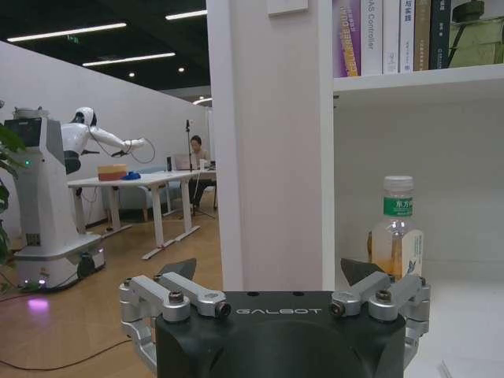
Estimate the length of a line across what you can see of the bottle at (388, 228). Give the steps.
True span ≈ 6.0 cm
Edges: (373, 228), (416, 228)
Span in pixels = 416 - 373 = 43 px
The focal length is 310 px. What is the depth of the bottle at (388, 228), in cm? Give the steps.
Depth = focal length · true span / span in pixels = 310 · 6.0 / 43 = 43.3 cm
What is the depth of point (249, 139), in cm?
71.6
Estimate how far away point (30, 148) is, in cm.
218.0
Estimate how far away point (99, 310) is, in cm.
200.8
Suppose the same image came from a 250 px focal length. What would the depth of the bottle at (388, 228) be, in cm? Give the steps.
Depth = focal length · true span / span in pixels = 250 · 6.0 / 43 = 34.9 cm
